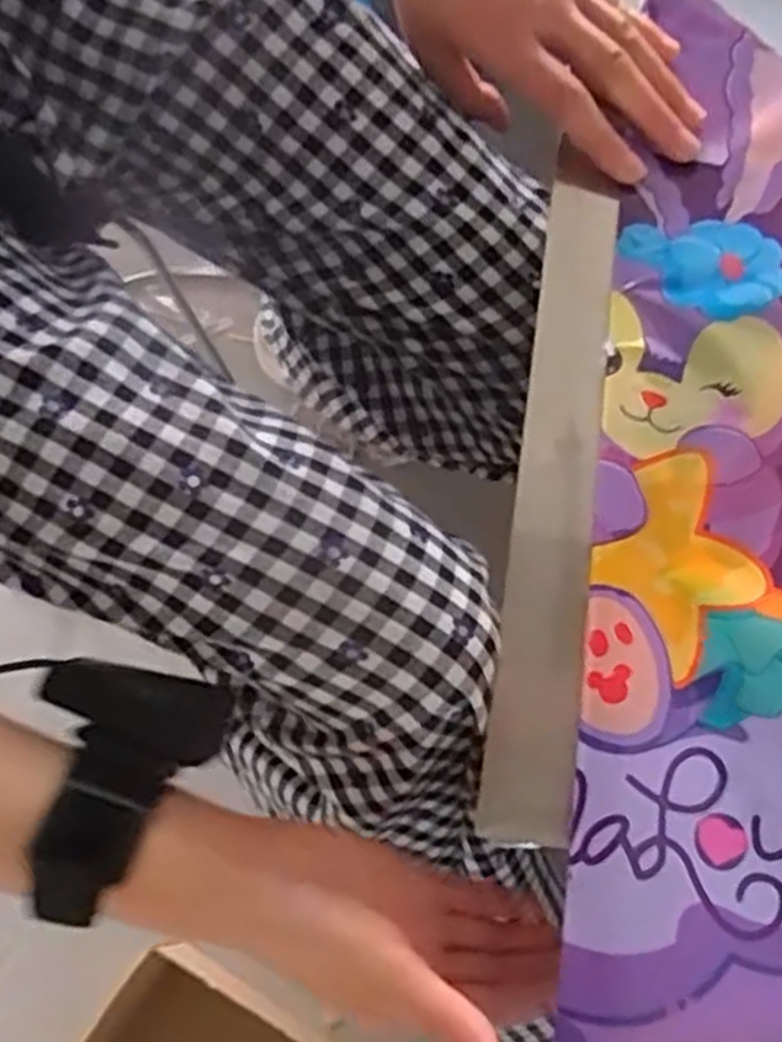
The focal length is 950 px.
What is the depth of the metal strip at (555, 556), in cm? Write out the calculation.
Edges: (580, 187), (519, 845)
True size: about 28.2 cm
Size in pixels = sqrt((580 - 519)^2 + (845 - 187)^2) = 661 px
Distance from the camera = focal length * true size / size in pixels = 950 * 28.2 / 661 = 40.5 cm
